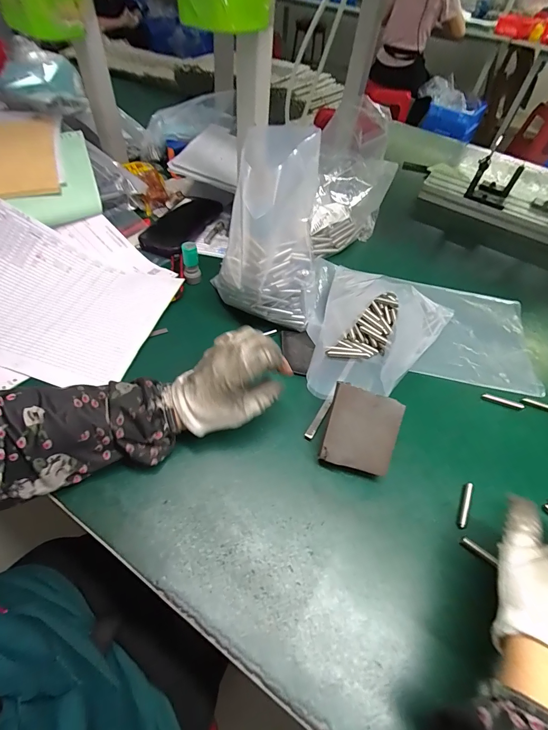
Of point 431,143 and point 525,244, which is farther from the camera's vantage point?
point 431,143

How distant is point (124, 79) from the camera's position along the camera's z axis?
116.2 cm

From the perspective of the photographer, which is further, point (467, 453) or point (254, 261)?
point (254, 261)

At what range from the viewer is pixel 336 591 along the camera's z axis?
299 mm

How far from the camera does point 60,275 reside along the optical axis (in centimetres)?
50.4

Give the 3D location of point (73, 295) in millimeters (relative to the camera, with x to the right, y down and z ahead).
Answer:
(-286, -99, 492)

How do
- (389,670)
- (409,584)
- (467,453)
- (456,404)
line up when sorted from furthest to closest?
(456,404) → (467,453) → (409,584) → (389,670)

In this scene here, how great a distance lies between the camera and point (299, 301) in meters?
0.45

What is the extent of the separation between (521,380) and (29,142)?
0.79m

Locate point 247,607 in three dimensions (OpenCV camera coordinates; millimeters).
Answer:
(-22, 202, 288)

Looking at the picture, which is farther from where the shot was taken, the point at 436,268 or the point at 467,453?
the point at 436,268

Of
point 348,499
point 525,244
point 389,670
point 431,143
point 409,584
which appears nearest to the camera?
point 389,670

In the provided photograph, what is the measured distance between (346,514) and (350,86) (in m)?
0.74

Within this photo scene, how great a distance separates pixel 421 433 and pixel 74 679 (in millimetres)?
381

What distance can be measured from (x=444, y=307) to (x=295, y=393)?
0.965ft

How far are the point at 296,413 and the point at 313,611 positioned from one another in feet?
0.62

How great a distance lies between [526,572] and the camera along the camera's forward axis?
0.25 meters

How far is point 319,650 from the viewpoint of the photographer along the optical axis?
27.5 centimetres

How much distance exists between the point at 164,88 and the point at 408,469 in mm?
1419

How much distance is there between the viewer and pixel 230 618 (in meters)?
0.28

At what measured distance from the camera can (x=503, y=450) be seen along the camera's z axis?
0.40 m

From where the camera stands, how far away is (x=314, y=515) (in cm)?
33.6

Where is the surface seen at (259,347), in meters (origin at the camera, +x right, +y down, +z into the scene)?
(-0.014, -0.017, 0.331)
